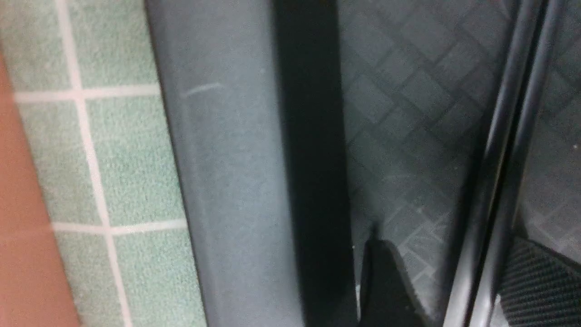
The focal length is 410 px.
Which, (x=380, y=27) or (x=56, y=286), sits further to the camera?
(x=56, y=286)

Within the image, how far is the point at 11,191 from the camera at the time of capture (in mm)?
112

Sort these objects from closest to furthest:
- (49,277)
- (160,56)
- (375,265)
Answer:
(160,56), (375,265), (49,277)

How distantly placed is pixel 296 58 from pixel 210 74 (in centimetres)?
1.8

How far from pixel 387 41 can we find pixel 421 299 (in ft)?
0.245

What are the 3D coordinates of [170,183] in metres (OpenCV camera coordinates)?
(-0.035, 0.004, 0.117)

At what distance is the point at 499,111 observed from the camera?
0.103 meters

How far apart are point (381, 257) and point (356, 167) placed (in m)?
0.025

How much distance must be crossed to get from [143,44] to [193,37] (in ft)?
0.120

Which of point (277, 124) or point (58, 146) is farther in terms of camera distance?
point (58, 146)

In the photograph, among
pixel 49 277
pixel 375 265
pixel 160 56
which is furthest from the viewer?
pixel 49 277

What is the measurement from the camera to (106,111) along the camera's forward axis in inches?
4.40

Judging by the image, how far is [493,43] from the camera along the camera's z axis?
0.323 ft

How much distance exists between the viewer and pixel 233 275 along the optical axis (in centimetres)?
9.1

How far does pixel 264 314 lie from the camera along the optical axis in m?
0.092

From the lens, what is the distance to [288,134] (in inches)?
3.22

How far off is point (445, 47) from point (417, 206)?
0.138 ft

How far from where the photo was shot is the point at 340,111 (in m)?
0.105

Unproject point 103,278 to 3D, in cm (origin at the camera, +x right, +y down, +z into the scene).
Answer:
(-5.9, 3.4, 12.8)

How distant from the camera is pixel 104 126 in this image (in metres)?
0.113

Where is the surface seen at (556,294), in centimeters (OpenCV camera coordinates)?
(6.0, 2.9, 9.3)

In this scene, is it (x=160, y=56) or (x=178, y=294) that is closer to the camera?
(x=160, y=56)

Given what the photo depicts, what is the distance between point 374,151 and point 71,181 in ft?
0.282
